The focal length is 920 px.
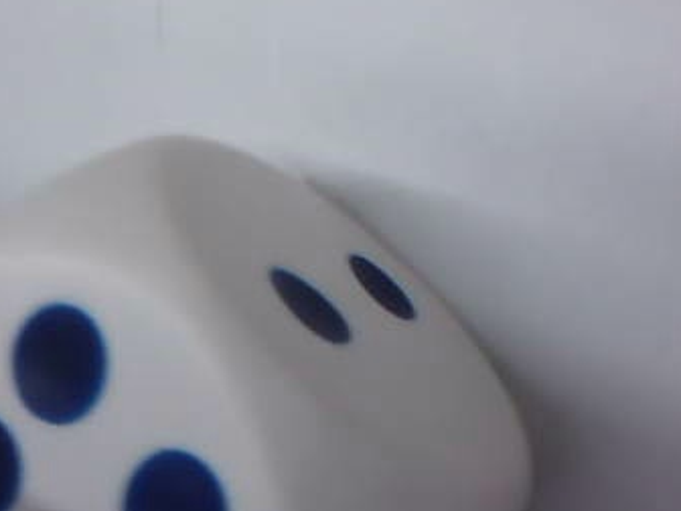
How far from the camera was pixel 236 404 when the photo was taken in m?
0.105

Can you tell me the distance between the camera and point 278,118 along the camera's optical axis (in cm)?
19.7

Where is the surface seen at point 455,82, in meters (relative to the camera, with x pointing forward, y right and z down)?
(0.183, 0.023, -0.035)

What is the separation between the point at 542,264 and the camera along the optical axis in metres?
0.177

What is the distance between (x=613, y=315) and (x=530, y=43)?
5.4 centimetres

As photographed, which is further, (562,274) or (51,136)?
(51,136)

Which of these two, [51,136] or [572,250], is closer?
[572,250]

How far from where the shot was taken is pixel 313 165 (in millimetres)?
195

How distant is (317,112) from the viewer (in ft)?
0.636

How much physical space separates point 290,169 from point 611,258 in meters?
0.067

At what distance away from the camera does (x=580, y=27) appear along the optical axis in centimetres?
17.4

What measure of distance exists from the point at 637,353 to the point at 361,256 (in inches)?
2.09

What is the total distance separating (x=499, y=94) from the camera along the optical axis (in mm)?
180

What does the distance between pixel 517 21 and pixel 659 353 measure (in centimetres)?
6.7

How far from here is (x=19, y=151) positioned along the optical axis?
22.3 centimetres

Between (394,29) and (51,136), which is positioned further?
(51,136)

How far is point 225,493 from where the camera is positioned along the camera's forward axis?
105 millimetres

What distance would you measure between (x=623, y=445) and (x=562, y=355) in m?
0.019

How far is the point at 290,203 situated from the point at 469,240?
0.137ft

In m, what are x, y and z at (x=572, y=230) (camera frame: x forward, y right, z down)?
(0.175, 0.043, -0.005)

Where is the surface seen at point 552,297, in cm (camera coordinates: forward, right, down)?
(17.6, 4.0, 0.8)
